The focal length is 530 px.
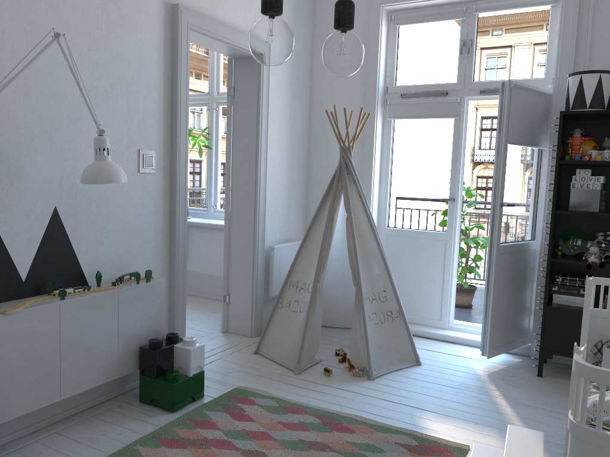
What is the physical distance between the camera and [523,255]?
3.67 meters

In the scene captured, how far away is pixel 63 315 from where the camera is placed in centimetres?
236

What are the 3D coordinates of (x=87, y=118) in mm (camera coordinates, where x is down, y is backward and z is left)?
(-562, -2587, 1066)

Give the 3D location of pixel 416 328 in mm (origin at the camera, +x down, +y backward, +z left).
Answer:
(758, -4193, -887)

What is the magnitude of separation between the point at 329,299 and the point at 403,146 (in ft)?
4.49

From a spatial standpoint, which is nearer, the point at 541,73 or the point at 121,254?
the point at 121,254

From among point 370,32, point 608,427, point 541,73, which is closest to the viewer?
point 608,427

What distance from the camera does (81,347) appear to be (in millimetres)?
2462

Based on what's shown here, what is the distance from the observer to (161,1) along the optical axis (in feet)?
9.65

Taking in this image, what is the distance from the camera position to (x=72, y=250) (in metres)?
2.58

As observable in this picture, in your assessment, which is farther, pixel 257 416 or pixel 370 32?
pixel 370 32

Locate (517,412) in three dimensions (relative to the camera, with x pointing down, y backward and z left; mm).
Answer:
(967, -2839, -1141)

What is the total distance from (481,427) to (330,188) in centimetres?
179

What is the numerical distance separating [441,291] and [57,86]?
3055 millimetres

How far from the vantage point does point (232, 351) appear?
364 centimetres

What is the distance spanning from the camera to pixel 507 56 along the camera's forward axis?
383 centimetres

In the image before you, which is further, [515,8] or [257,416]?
[515,8]

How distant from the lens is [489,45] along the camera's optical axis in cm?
389

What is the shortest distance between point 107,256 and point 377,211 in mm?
2305

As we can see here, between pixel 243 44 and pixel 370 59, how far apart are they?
112 cm

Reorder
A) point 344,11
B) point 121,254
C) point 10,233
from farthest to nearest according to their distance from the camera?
1. point 121,254
2. point 10,233
3. point 344,11

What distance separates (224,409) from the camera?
107 inches

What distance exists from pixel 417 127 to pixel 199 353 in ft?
8.19
